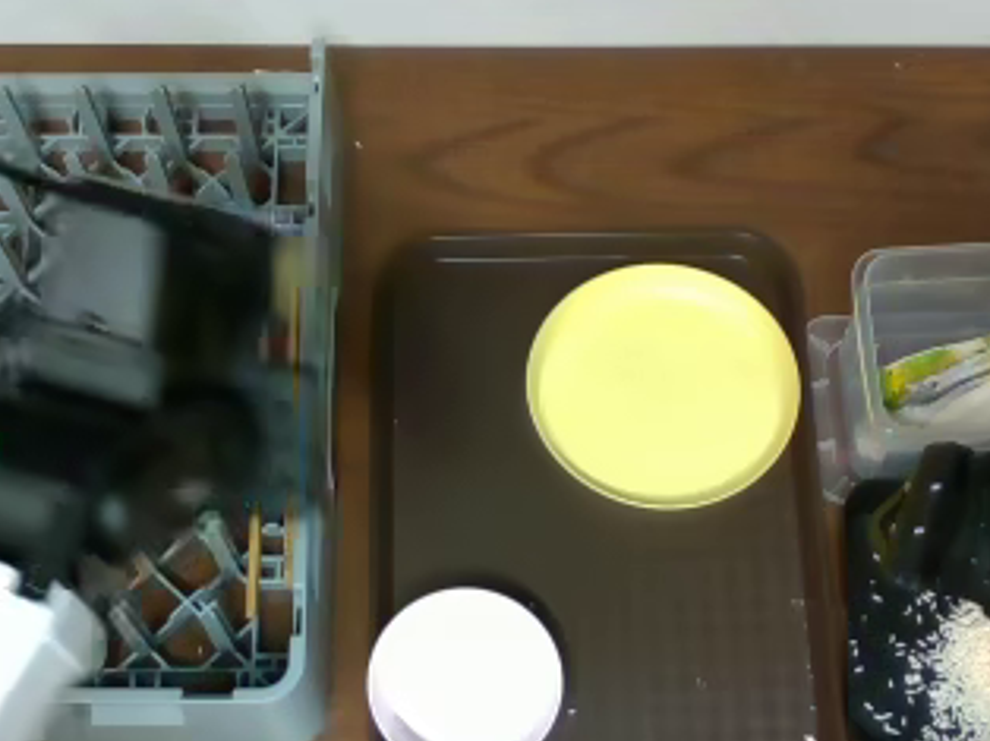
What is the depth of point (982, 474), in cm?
63.5
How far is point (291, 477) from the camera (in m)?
0.62
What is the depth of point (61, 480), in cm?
44.7
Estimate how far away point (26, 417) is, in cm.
45.8
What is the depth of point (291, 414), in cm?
61.4
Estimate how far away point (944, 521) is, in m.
0.65
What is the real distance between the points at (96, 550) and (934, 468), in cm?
38.9
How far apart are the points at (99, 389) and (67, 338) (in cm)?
2.0
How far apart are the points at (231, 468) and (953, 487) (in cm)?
32.6
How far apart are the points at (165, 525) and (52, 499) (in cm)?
6.3
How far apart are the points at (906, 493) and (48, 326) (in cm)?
41.0
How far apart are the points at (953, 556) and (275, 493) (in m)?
0.30
